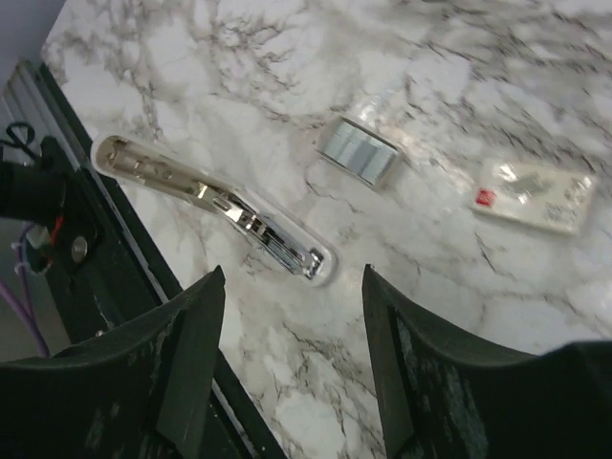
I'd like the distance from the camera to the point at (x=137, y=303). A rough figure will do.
Around 36 cm.
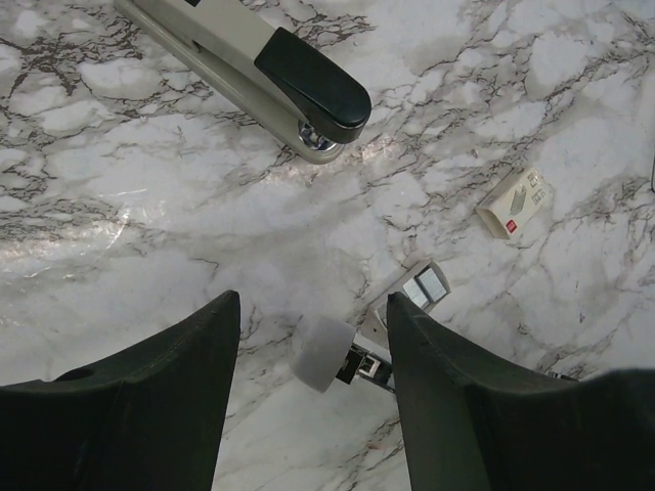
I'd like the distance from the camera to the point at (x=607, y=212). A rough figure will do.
Around 36 cm.
